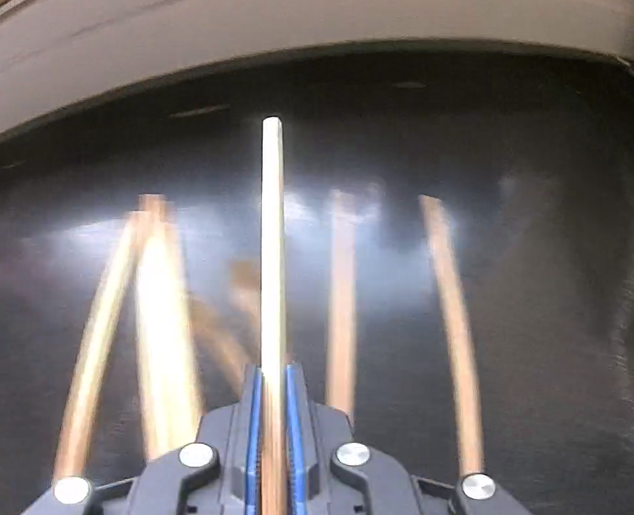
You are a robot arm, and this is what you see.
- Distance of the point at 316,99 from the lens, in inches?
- 14.4 in or so.
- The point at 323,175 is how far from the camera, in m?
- Looks like 0.321 m.
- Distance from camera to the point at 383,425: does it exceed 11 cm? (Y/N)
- Y.
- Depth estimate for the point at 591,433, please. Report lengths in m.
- Estimated at 0.206 m.
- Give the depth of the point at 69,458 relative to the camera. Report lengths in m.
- Around 0.224 m.
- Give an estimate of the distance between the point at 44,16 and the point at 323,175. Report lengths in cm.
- Approximately 29.6 cm.
